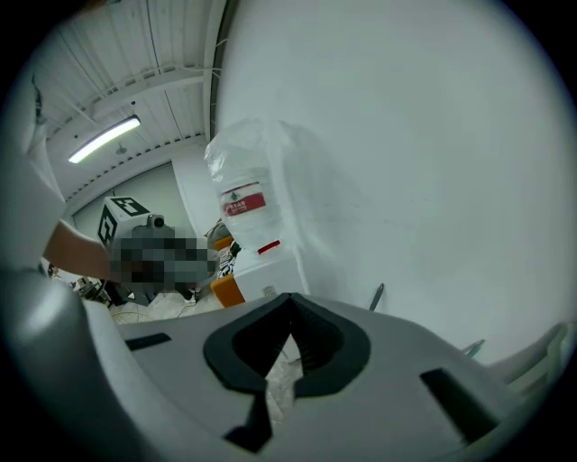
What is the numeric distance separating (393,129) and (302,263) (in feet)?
2.718

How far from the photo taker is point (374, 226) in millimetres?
366

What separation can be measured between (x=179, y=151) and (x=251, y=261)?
12.375 ft

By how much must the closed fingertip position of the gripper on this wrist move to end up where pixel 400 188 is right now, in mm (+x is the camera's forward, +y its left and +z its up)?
(159, -280, 150)

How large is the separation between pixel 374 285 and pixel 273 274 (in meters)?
0.399

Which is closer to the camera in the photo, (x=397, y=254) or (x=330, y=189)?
(x=397, y=254)

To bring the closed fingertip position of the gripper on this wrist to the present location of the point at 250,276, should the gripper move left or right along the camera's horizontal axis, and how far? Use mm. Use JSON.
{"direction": "left", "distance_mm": 146}

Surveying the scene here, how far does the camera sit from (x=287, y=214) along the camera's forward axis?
827 millimetres

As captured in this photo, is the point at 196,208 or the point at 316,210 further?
the point at 196,208

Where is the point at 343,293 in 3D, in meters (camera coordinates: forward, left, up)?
(0.612, -0.282, -0.322)

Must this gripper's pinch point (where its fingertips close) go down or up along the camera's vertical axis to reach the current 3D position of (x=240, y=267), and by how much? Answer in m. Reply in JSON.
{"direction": "down", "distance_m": 0.127}

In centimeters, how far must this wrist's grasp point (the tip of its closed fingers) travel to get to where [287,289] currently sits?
53.8

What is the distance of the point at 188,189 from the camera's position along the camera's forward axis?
9.133 feet

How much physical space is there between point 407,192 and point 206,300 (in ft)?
7.723

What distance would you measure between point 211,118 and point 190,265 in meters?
3.309

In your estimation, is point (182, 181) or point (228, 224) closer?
point (228, 224)

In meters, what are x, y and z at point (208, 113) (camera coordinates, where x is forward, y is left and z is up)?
(1.797, 1.388, 2.052)

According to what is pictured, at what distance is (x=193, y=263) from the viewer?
0.528 feet

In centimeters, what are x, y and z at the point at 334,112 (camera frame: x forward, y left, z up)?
(32.2, -14.0, 34.6)

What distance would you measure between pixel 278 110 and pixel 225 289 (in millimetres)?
1321

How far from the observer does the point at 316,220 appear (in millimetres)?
601

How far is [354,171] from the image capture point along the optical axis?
359 mm

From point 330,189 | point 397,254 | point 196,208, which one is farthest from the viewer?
point 196,208

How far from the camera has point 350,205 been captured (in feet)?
1.377

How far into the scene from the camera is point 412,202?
252 mm

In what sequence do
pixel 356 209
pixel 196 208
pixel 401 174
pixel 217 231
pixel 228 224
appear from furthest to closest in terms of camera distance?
pixel 196 208 → pixel 217 231 → pixel 228 224 → pixel 356 209 → pixel 401 174

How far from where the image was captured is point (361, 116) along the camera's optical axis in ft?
0.880
